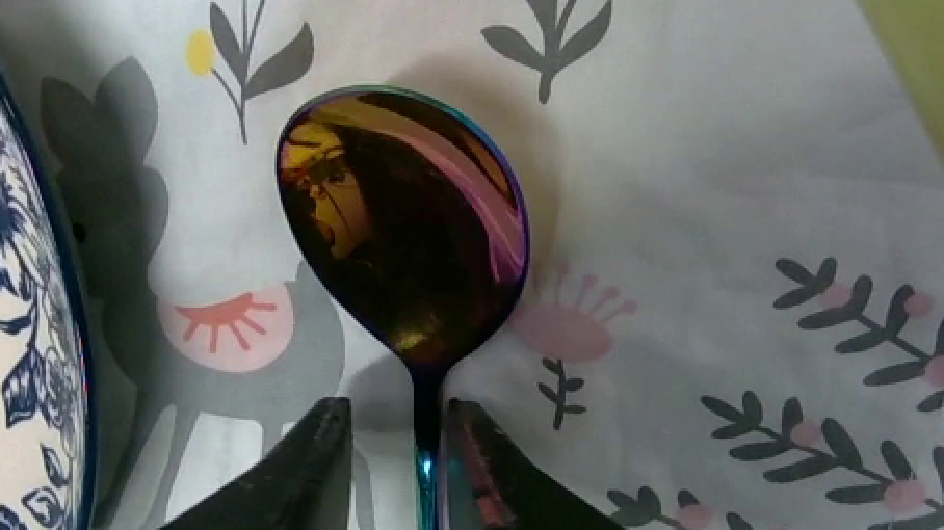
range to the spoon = 12.3 cm.
